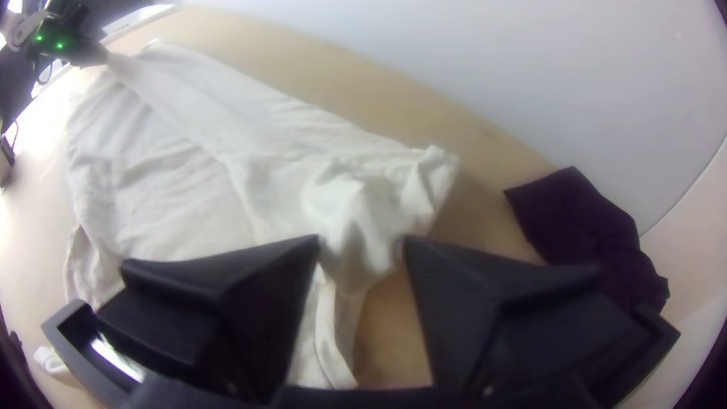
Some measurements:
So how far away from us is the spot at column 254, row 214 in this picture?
20.6cm

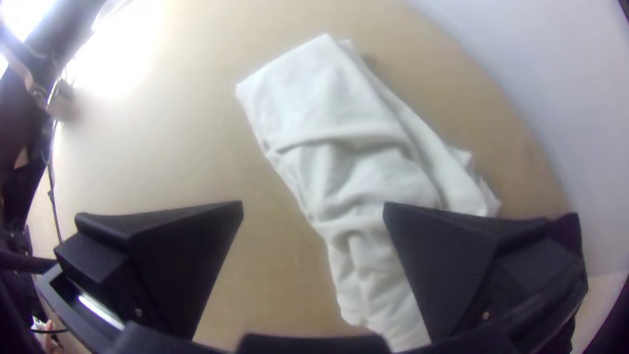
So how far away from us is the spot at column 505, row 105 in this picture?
25.2cm

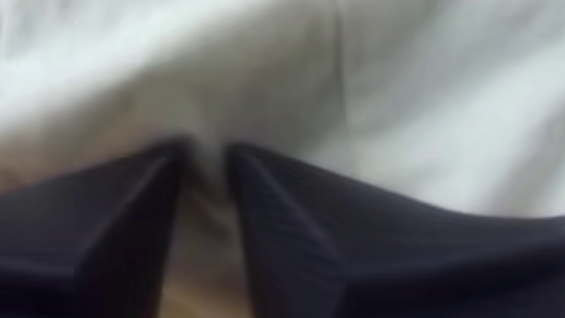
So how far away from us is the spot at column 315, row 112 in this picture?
11.9cm

